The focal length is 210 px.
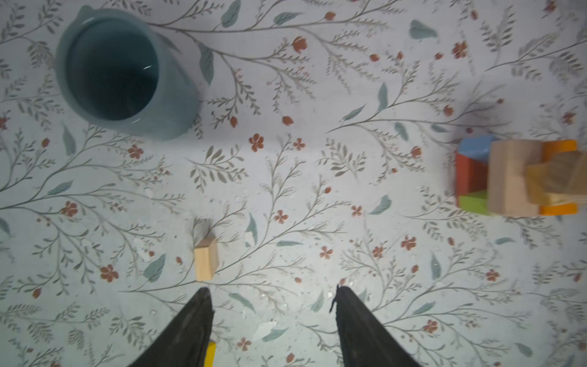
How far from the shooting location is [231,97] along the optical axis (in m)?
0.218

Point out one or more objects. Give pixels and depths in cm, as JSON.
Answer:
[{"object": "small plain wood block", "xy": [206, 263], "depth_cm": 19.7}, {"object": "grey-blue mug", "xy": [117, 73], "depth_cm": 18.5}]

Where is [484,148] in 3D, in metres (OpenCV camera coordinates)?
(0.187, -0.028, 0.184)

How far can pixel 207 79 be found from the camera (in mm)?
216

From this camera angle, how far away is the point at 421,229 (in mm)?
230

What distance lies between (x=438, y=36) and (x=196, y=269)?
1.101 feet

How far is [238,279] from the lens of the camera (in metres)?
0.228

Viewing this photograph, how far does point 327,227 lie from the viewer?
0.747 ft

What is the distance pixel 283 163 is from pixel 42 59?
0.884 ft

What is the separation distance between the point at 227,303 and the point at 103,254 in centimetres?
14.4

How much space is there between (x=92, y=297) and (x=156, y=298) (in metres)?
0.070

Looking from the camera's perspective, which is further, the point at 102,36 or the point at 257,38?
the point at 257,38

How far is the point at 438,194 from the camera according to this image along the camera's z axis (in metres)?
0.228

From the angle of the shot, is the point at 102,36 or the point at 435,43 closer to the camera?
the point at 102,36

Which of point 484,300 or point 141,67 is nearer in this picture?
point 141,67

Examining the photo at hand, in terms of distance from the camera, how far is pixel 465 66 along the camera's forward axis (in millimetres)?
222

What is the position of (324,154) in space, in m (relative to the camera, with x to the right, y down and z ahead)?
(0.052, -0.028, 0.223)

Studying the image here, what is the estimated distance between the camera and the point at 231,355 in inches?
9.15
